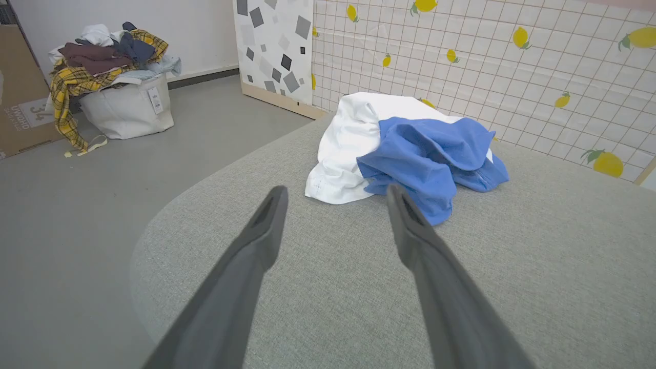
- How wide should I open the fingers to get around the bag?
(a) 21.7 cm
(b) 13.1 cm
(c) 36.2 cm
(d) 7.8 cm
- (a) 21.7 cm
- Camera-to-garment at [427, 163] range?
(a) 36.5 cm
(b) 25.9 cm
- (b) 25.9 cm
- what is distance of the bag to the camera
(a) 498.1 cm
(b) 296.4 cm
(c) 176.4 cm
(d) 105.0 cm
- (d) 105.0 cm
